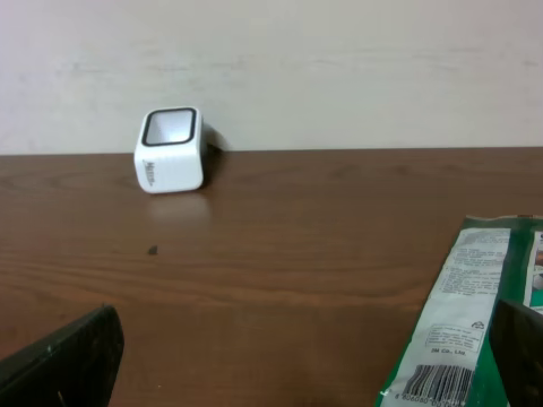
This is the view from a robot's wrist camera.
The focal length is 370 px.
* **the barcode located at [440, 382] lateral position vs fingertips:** 3 in right
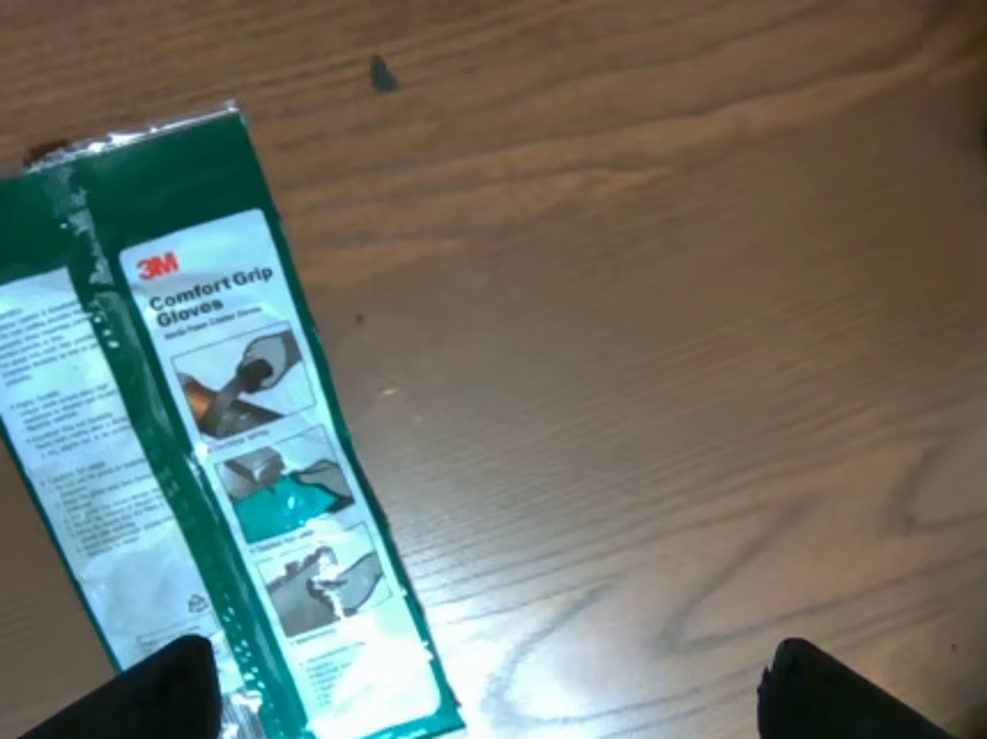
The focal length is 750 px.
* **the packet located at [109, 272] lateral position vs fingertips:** 6 in left
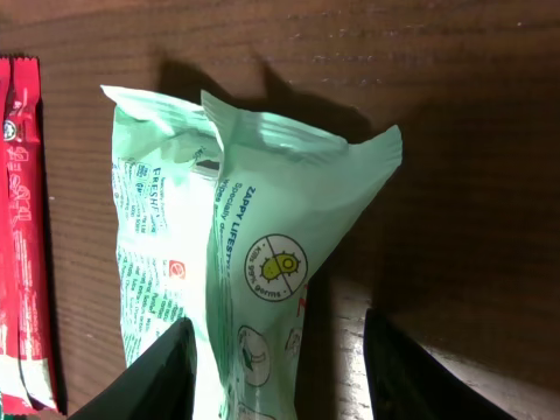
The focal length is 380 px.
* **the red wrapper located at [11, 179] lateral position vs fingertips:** 4 in left
